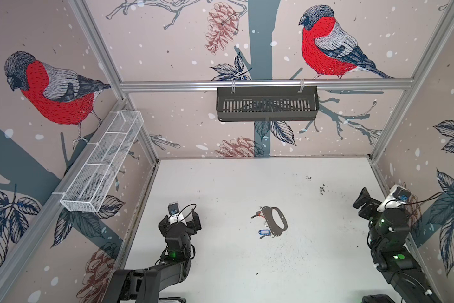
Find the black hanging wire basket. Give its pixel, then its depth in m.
(251, 104), 1.107 m
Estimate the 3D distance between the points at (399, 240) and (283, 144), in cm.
77.8
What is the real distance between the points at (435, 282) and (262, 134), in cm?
94.7
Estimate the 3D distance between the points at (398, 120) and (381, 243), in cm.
74.0
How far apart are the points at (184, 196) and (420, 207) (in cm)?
100.9
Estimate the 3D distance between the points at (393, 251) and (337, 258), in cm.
34.2
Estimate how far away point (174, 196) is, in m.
1.11
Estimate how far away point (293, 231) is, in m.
0.97
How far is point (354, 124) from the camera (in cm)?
115.0
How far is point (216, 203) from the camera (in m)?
1.07
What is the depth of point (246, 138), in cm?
121.9
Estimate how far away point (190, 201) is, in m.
1.08
